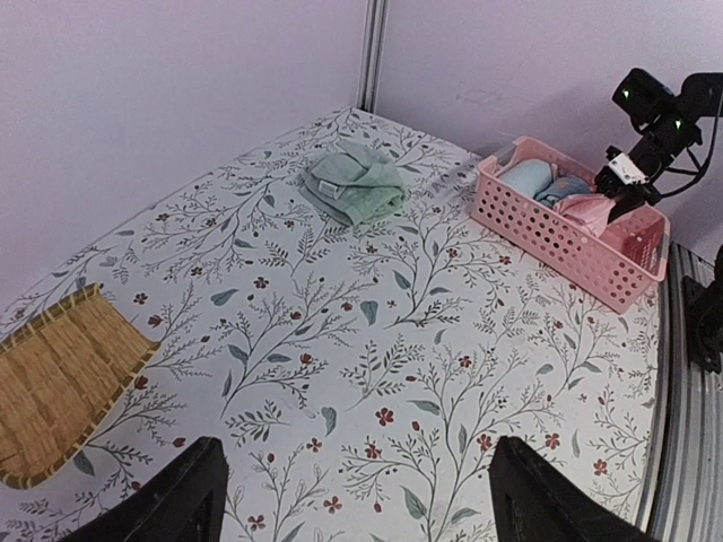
**Measure the sideways offset of the green towel at <355, 185> from the jaws.**
left 0.005 metres

**How far does the hand have to reach forward to get level with the green towel at <355, 185>?
(A) 0.430 metres (B) 0.259 metres**
(A)

